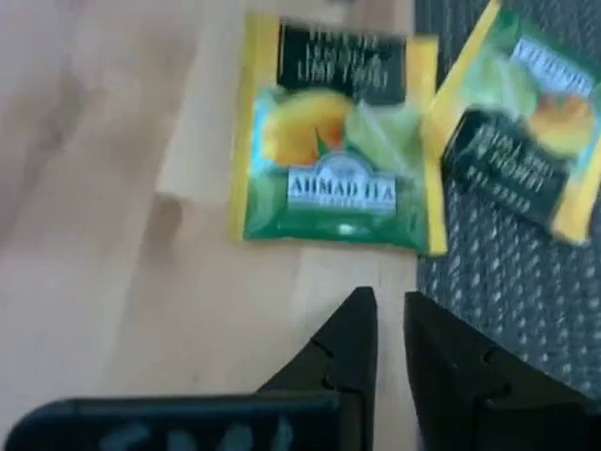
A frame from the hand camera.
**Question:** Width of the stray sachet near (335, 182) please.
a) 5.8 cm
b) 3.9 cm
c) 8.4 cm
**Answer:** a

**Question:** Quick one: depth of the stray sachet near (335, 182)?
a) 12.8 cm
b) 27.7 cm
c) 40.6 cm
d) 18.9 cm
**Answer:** a

